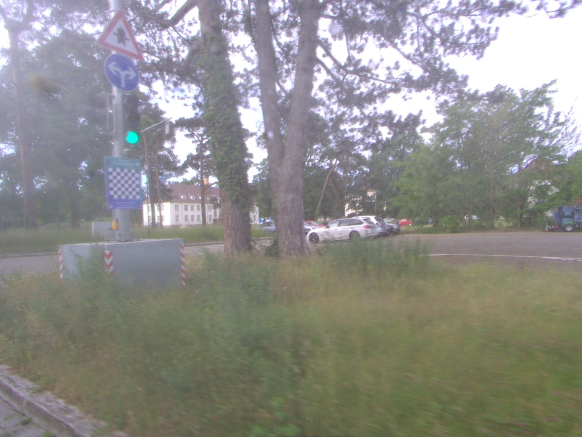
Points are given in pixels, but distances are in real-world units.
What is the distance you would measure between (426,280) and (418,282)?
0.98 m

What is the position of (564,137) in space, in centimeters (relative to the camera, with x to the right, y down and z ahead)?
(1854, -529, 2341)

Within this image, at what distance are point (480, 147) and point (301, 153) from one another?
20.8m

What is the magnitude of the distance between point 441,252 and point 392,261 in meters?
6.07

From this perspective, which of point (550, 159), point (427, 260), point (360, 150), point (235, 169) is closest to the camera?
point (427, 260)

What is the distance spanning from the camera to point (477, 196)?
24072 mm

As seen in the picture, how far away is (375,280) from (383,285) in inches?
12.5

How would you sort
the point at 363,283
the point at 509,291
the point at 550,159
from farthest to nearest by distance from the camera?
the point at 550,159
the point at 363,283
the point at 509,291

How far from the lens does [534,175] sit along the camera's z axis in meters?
22.3

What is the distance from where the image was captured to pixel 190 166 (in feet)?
135

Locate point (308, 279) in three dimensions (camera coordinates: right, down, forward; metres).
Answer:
(0.31, 1.03, 6.19)

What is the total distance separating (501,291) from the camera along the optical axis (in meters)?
4.96

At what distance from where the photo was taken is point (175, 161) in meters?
62.1

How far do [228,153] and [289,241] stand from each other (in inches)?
101

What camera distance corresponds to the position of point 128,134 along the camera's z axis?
605cm

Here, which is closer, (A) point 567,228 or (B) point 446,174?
(A) point 567,228

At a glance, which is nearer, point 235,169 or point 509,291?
point 509,291

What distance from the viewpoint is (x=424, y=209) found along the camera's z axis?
26910 mm

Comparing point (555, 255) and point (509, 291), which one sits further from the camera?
point (555, 255)

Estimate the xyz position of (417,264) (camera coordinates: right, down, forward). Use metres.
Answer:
(2.40, 0.84, 6.65)

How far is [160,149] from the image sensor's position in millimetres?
59805

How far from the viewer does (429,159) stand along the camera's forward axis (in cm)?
2546

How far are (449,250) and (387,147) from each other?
184 inches
